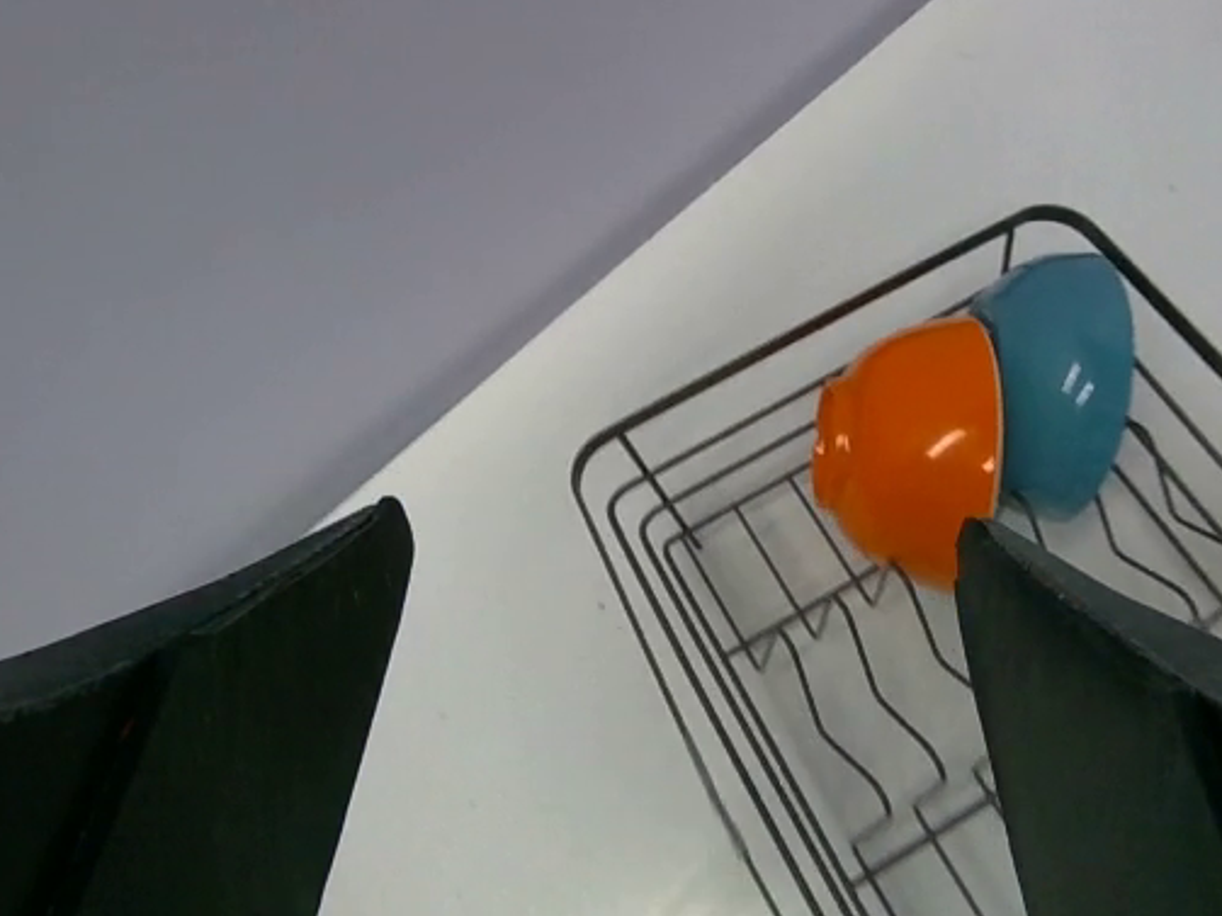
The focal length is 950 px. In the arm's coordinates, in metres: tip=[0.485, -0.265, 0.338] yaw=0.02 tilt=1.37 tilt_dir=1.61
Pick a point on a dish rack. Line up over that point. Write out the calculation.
Dish rack: at (805, 664)
Where the gripper would land: (781, 789)
Gap right in the image ≈ 0.012 m
Gap up in the image ≈ 0.056 m
Image right, in the arm's axes = (cos(yaw), sin(yaw)) = (cos(0.02), sin(0.02)) = (1.000, 0.020)
Image up, in the arm's axes = (-sin(yaw), cos(yaw)) = (-0.020, 1.000)
Move = gap right × image right + gap up × image up = 0.012 × (1.000, 0.020) + 0.056 × (-0.020, 1.000) = (0.011, 0.056) m
Target = tip + move = (0.485, -0.265) + (0.011, 0.056) = (0.496, -0.209) m
Distance to move = √(0.011² + 0.056²) = 0.057 m
Lined up already (within 0.02 m)? 0.057 ≥ 0.02, so no
